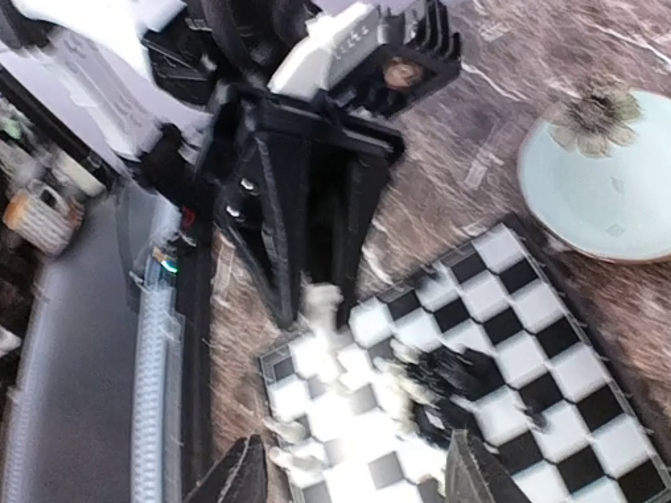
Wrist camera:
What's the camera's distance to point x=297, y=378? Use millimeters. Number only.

399

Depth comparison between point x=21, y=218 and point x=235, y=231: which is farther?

point x=21, y=218

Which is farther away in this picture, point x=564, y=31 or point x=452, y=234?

point x=564, y=31

